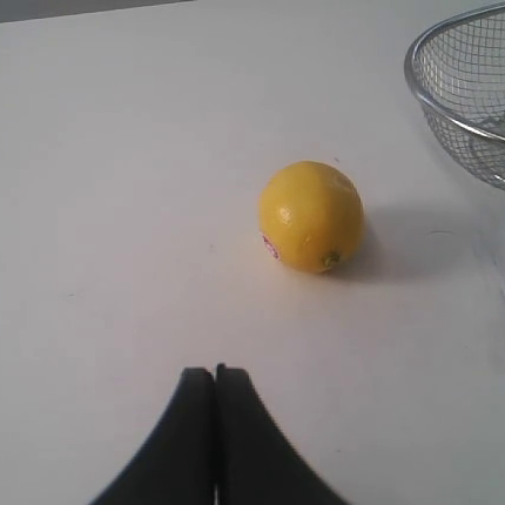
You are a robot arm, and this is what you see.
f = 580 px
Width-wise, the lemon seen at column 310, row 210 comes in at 5.3 cm.
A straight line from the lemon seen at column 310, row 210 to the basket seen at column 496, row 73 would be 25.0 cm long.
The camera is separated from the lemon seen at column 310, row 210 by 28.8 cm.
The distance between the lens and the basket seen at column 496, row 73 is 43.7 cm.
